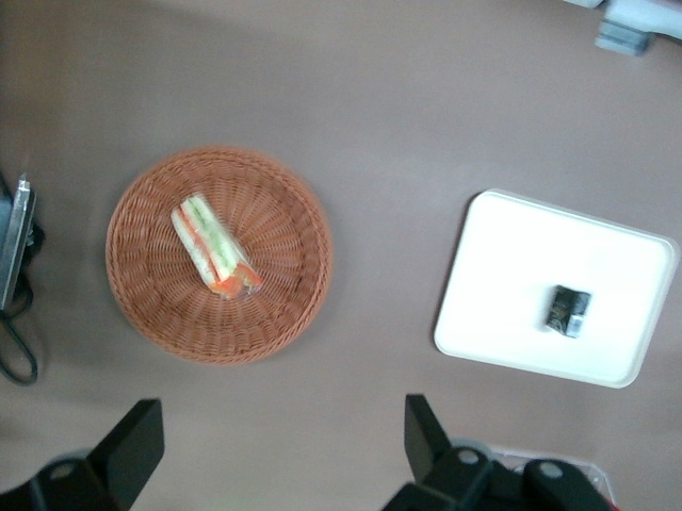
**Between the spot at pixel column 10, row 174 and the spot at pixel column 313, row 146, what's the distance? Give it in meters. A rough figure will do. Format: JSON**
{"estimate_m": 0.41}

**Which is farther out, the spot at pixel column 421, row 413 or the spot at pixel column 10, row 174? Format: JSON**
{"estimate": "spot at pixel column 10, row 174"}

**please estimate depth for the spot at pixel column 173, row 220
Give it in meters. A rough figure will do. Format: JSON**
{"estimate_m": 0.56}

